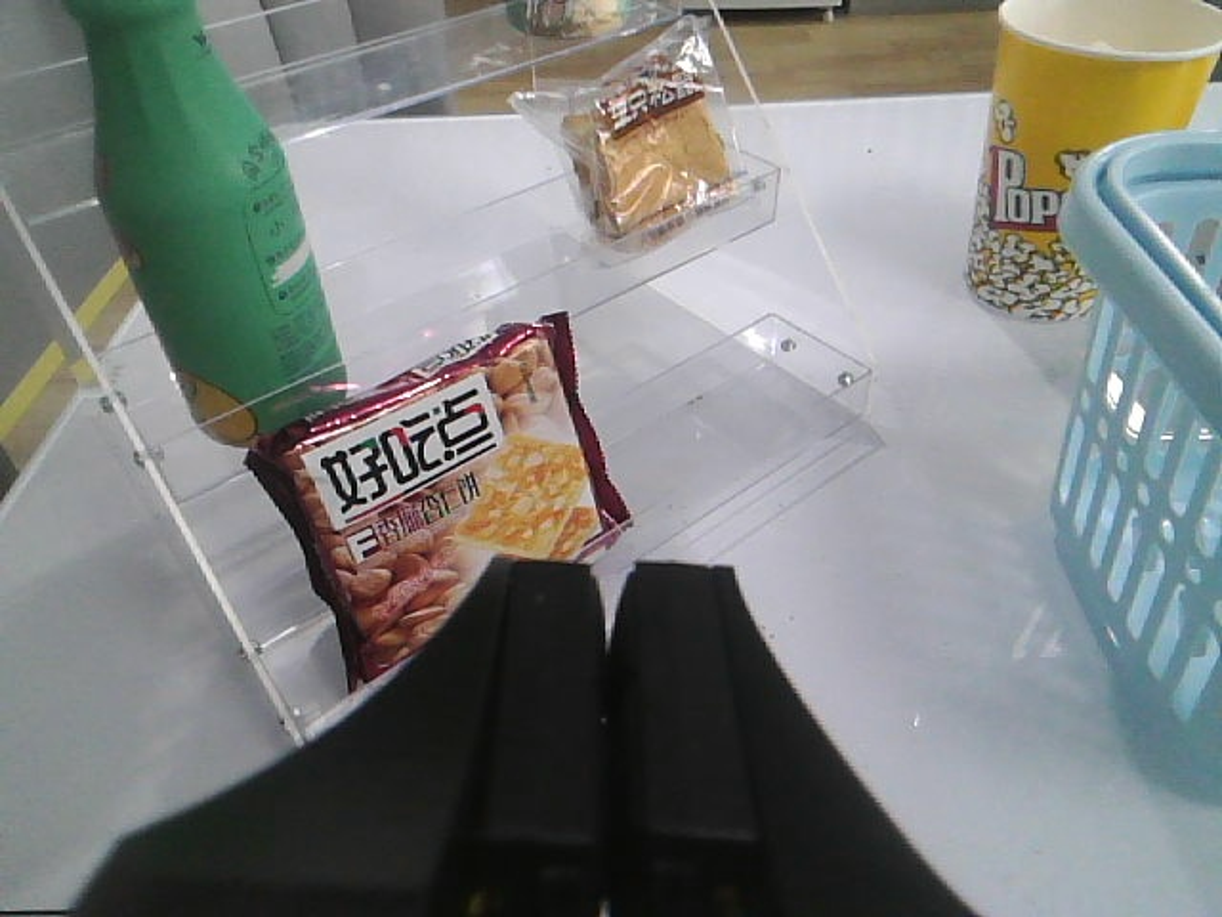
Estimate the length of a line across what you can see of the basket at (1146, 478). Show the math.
Real size ~ 24.2 cm
Edges: (1136, 136), (1136, 732)
Size in the image = 732 - 136 = 596 px
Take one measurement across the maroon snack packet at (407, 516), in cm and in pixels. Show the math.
Real size ~ 13.7 cm
Edges: (306, 565), (592, 428)
Size in the image = sqrt((592 - 306)**2 + (565 - 428)**2) = 317 px
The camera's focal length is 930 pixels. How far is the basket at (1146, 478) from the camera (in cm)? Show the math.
Depth = focal length * real size / size in the image = 930 * 24.2 / 596 = 37.8 cm
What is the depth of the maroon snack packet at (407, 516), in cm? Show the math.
Depth = focal length * real size / size in the image = 930 * 13.7 / 317 = 40.2 cm
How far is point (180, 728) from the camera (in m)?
0.408
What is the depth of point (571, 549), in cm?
43.9
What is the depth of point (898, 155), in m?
0.781
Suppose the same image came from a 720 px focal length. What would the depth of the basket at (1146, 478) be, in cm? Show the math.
Depth = focal length * real size / size in the image = 720 * 24.2 / 596 = 29.2 cm
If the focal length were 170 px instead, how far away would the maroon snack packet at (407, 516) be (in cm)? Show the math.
Depth = focal length * real size / size in the image = 170 * 13.7 / 317 = 7.3 cm
